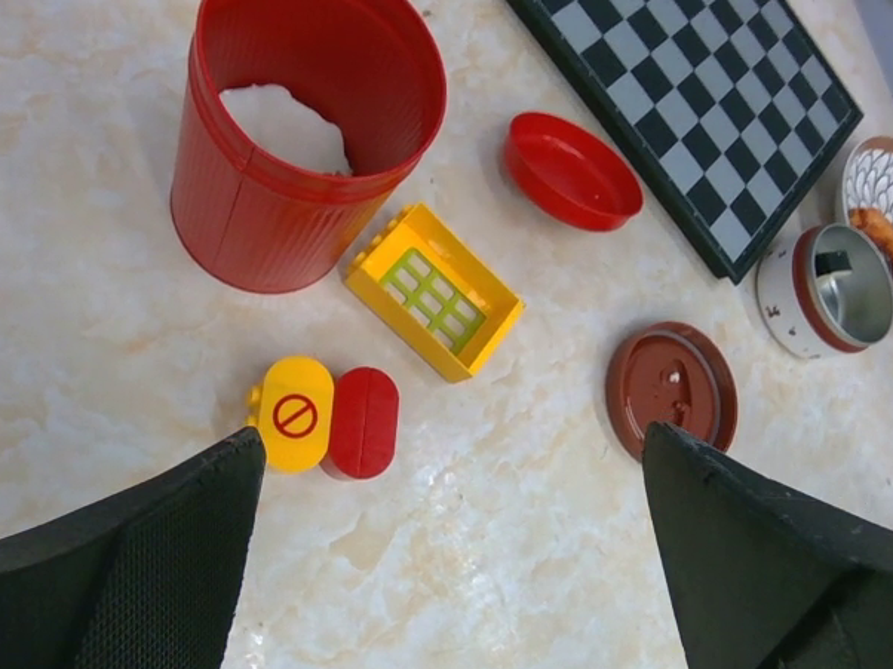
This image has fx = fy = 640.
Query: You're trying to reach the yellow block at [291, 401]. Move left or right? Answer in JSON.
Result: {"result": "left"}
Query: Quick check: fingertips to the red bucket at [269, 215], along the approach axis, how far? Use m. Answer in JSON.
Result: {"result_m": 0.145}
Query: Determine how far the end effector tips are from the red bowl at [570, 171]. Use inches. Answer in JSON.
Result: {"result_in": 15.3}
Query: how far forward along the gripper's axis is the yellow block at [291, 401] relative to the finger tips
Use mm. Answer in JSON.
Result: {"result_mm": 121}
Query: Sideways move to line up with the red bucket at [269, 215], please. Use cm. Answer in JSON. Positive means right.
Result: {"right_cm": -8.2}
